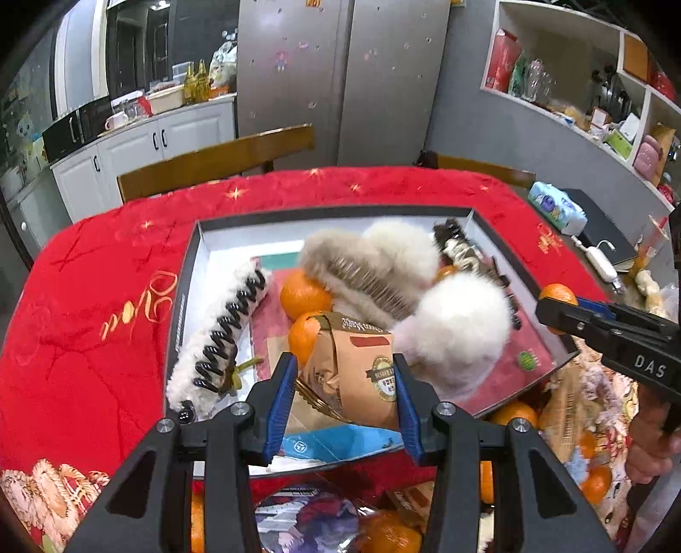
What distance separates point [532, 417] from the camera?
Around 12.7 centimetres.
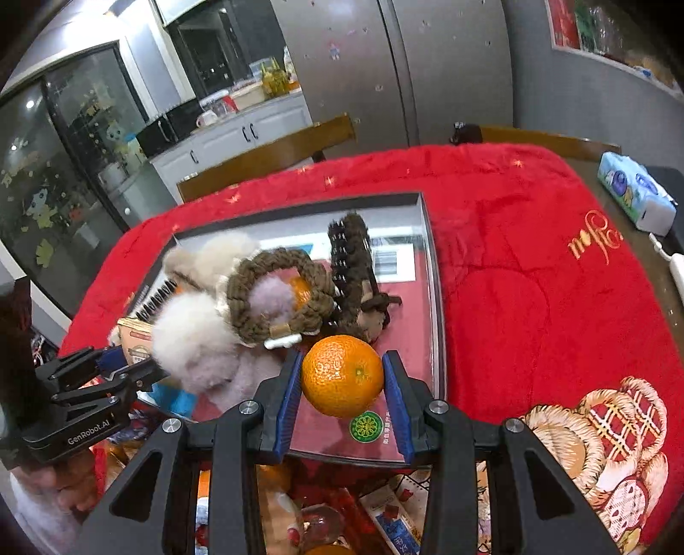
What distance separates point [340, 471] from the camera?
Around 13.1 centimetres.
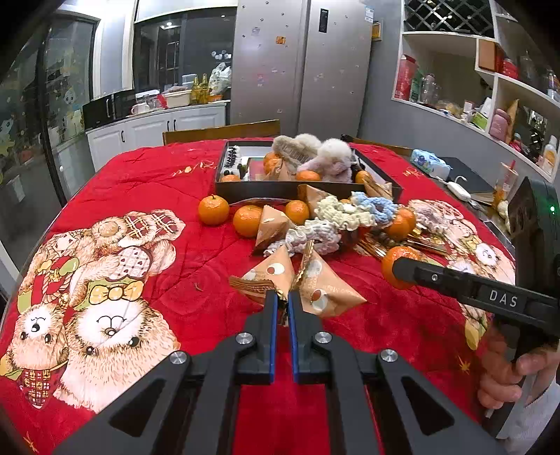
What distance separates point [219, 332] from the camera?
Around 16.2 centimetres.
